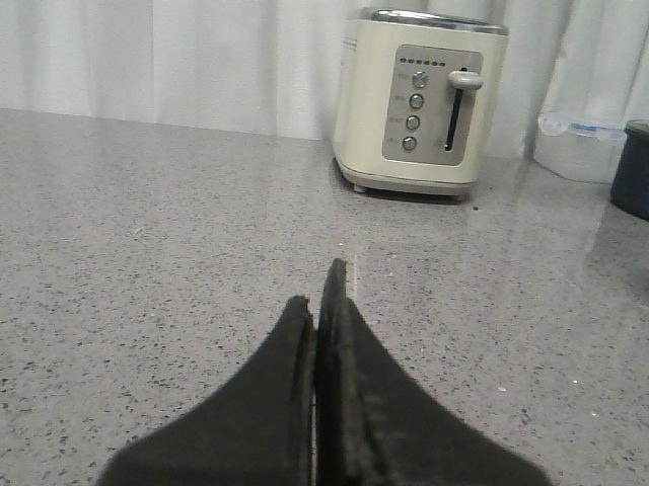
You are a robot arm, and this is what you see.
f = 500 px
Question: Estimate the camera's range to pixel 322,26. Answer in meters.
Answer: About 0.707 meters.

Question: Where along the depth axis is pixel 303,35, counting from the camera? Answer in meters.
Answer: Maybe 0.710 meters.

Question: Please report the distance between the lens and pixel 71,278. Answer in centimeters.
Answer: Its depth is about 31.1 centimeters.

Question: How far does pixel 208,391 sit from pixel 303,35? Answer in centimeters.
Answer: Best guess: 59.0 centimeters.

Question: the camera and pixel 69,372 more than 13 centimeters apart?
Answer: yep

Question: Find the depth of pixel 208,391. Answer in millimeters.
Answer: Its depth is about 230 millimeters.

